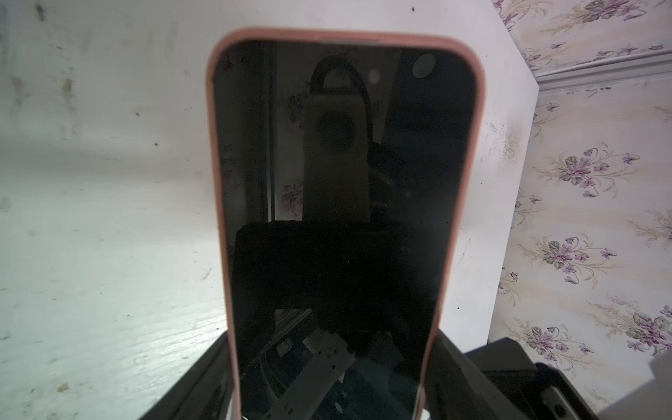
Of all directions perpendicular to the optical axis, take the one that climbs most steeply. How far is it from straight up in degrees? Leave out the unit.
48

